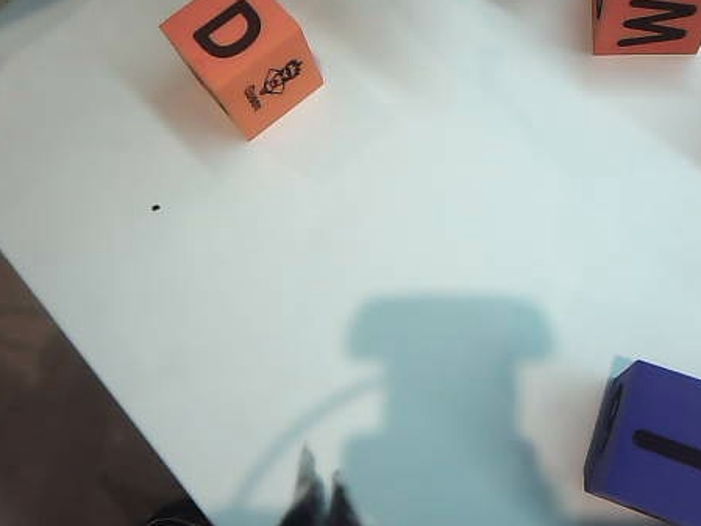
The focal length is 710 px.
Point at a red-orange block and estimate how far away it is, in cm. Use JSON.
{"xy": [242, 44], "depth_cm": 33.3}
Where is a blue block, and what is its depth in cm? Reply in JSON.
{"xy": [683, 445], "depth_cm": 25.3}
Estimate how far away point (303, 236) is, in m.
0.351
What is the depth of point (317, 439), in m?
0.317
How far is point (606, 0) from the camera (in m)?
0.327
